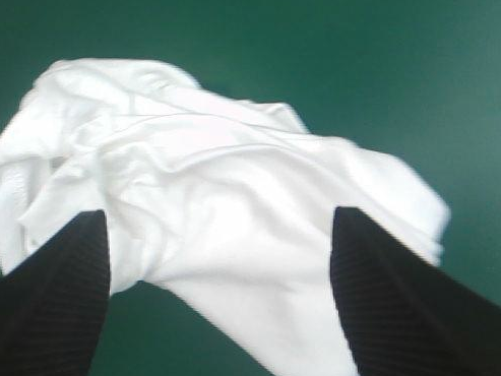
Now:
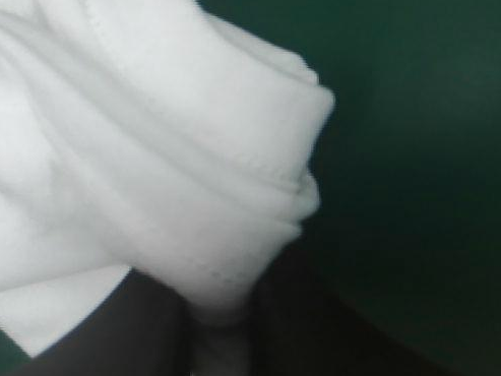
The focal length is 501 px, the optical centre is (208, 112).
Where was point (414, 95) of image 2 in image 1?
[468, 227]
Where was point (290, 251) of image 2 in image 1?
on the gripper
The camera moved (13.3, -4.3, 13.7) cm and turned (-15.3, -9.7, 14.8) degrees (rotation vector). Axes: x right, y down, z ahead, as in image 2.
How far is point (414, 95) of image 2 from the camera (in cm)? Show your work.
In image 1: (468, 227)
Lens distortion: small
Without the rotation = (468, 227) rotated by (15.3, 9.7, -14.8) degrees = (590, 9)
Shift in x = 590 − 414 = 176 px
Pixels from centre = 590 − 208 = 382 px
Depth = (focal length × move right − pixels from centre × move ahead) ÷ shift = (501 × 13.3 − 382 × 13.7) ÷ 176 = (6663.3 − 5233.4) ÷ 176 = 1429.9 ÷ 176 = 8.1 cm
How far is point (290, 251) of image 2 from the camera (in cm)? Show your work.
In image 1: it moves with the camera, so can't triangulate
Depth ≈ 9.7 cm
